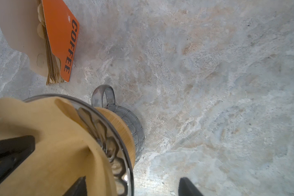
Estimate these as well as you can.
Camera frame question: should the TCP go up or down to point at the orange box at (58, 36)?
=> up
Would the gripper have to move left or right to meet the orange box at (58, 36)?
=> left
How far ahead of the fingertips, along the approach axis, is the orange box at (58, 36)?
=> ~0.173 m
